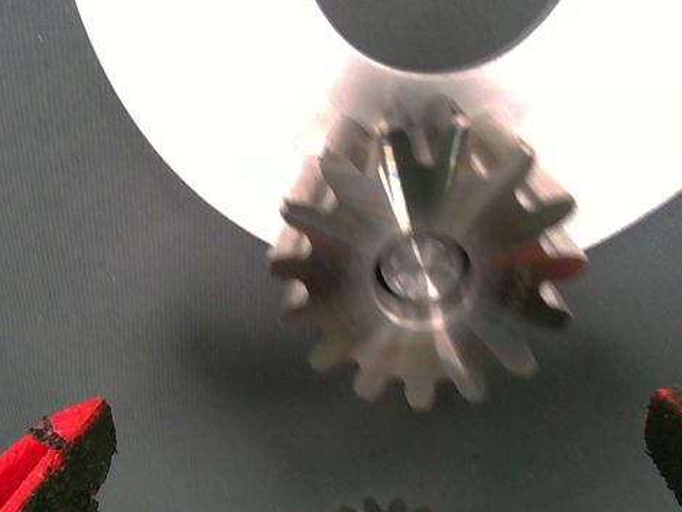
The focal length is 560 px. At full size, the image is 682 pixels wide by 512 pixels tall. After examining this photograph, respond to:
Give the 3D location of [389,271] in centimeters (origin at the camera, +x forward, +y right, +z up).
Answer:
(9.6, 0.8, -0.3)

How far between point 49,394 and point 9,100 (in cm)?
7.8

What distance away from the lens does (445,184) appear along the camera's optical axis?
0.089 metres

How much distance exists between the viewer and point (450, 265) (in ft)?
0.311

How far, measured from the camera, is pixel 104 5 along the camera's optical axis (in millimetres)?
99

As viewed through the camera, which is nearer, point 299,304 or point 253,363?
point 299,304

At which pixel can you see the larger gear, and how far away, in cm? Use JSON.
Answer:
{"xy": [425, 281], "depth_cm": 9.6}

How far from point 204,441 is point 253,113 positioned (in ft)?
0.329

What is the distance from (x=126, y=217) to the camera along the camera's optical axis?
125mm

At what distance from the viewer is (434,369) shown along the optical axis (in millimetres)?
102

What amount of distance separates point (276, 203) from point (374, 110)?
0.027 metres

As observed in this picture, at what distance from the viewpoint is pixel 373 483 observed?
0.164m

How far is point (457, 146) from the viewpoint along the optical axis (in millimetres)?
89

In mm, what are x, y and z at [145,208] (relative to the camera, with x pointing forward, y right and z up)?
(124, -44, 11)

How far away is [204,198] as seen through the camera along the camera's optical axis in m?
0.125

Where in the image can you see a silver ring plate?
[182, 41]

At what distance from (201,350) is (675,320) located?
0.117m

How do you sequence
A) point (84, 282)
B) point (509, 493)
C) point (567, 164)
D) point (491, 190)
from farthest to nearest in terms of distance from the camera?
point (509, 493) → point (84, 282) → point (567, 164) → point (491, 190)

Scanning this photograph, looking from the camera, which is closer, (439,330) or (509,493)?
(439,330)
